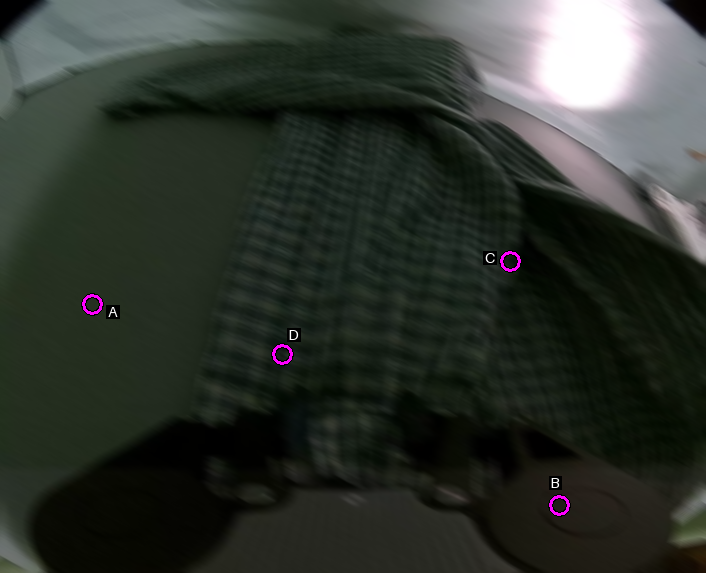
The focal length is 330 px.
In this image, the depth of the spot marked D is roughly 16 cm.
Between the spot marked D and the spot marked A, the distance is 12 cm.
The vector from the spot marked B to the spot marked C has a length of 19 cm.
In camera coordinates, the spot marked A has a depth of 15 cm.
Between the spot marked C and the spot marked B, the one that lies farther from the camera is the spot marked C.
